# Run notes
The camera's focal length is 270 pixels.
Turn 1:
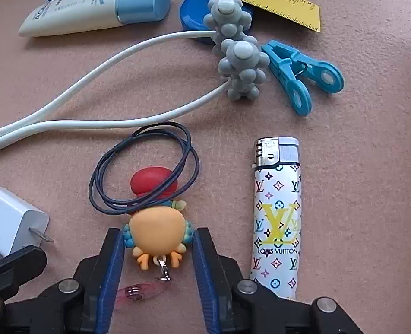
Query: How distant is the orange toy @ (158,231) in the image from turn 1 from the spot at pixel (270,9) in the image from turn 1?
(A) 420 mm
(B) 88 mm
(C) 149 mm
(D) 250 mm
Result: (C) 149 mm
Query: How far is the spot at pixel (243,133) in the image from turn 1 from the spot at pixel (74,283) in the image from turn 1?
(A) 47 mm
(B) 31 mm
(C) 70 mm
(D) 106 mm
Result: (D) 106 mm
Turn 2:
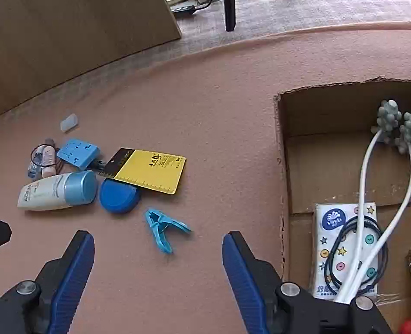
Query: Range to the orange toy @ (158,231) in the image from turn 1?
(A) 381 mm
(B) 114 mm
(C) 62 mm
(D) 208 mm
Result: (B) 114 mm
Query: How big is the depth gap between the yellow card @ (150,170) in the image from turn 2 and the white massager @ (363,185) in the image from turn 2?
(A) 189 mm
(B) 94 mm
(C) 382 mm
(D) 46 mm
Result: (B) 94 mm
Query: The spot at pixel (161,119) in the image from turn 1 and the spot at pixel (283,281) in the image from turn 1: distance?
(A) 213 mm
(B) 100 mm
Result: (B) 100 mm
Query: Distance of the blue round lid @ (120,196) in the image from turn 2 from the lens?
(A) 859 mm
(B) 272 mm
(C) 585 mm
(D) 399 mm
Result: (B) 272 mm
